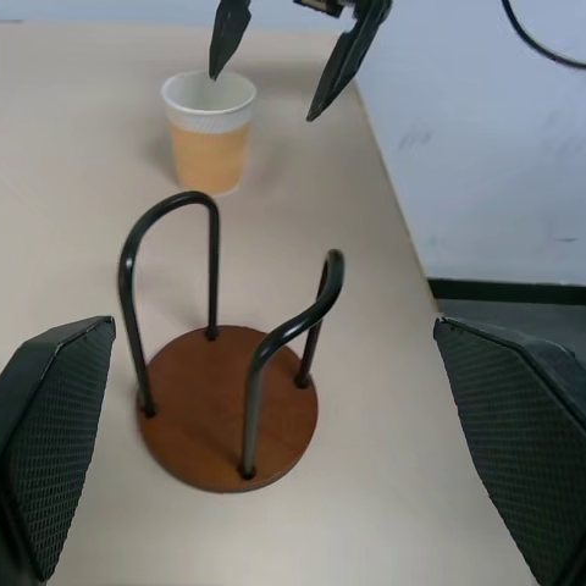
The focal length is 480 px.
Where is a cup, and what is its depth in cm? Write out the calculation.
Position in the image: (208, 112)
Endpoints: (171, 133), (247, 133)
Size in the image = 247 - 171 = 76 px
Physical size ≈ 5.9 cm
Distance from the camera = focal length · physical size / size in the image = 480 · 5.9 / 76 = 37.3 cm
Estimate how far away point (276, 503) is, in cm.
24.9
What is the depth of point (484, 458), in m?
0.09
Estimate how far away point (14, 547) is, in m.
0.06
